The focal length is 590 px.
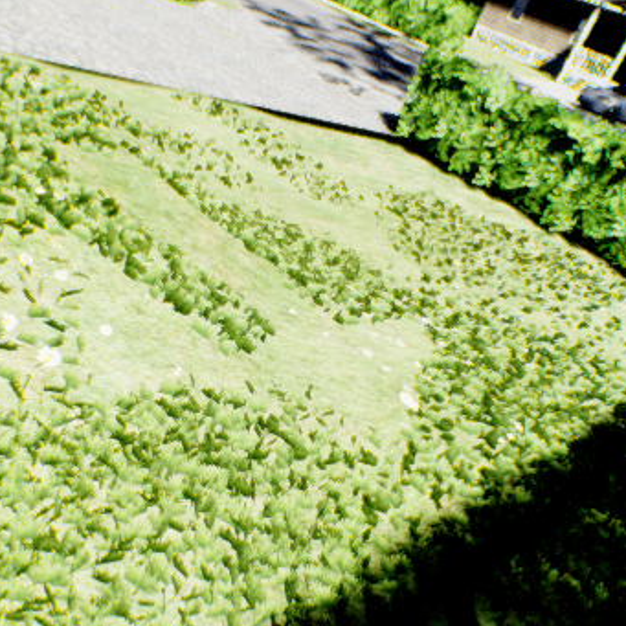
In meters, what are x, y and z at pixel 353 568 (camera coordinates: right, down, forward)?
(0.16, 1.10, 2.52)

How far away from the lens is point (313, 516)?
275 centimetres

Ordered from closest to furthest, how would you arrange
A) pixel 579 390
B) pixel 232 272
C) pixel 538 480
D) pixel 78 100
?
pixel 538 480 → pixel 232 272 → pixel 579 390 → pixel 78 100

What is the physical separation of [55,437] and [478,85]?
35.7ft

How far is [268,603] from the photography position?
7.41 ft

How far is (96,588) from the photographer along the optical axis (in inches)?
79.0

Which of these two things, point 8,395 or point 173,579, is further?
point 8,395

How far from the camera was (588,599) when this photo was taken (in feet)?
10.4

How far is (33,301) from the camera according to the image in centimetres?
280

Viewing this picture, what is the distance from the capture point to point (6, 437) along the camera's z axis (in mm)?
2363

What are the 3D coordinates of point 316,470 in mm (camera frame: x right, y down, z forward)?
(7, 827, 3050)

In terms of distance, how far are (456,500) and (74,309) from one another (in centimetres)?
232

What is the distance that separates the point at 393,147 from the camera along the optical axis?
1275 cm

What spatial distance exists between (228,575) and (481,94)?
36.1 ft

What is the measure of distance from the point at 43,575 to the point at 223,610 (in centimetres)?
66

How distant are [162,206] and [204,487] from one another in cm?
243

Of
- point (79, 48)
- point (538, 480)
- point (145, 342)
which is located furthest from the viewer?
point (79, 48)

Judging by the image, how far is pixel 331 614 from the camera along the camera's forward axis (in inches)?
92.2

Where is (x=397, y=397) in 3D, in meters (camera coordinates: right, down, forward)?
(0.55, 0.58, 4.02)

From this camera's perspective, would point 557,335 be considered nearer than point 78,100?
No

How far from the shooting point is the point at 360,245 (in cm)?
640

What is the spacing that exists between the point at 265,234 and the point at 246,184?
1.39 meters
